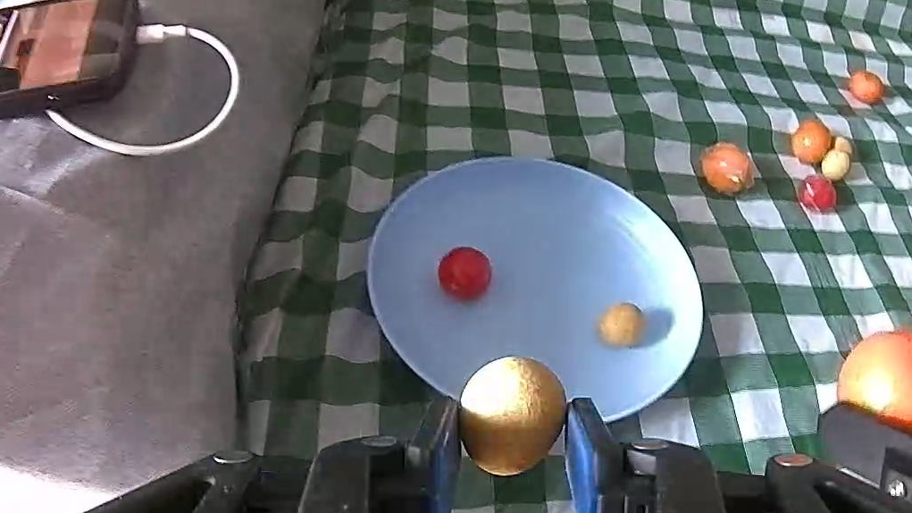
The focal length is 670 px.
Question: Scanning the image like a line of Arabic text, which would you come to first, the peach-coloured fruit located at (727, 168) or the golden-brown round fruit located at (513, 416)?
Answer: the peach-coloured fruit

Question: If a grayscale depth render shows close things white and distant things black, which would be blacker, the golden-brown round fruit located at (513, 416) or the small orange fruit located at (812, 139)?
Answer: the small orange fruit

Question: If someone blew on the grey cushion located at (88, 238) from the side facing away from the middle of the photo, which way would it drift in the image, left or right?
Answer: right

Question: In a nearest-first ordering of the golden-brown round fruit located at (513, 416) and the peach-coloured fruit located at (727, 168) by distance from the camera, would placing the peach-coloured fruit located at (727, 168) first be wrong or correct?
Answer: wrong

